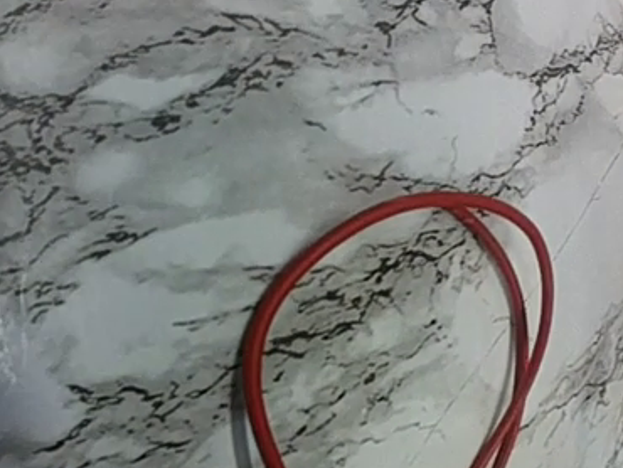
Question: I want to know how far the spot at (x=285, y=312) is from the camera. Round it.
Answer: 10 cm.

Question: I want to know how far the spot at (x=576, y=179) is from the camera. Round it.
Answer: 17 cm.

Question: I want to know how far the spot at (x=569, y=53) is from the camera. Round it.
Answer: 17 cm.

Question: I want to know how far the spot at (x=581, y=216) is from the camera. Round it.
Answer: 17 cm.

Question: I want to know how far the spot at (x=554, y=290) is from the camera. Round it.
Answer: 16 cm.

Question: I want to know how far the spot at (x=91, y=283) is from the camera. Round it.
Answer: 8 cm.

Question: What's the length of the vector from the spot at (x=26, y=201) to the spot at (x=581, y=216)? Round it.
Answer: 16 cm.

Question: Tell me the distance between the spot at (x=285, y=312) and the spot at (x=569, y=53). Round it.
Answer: 13 cm.

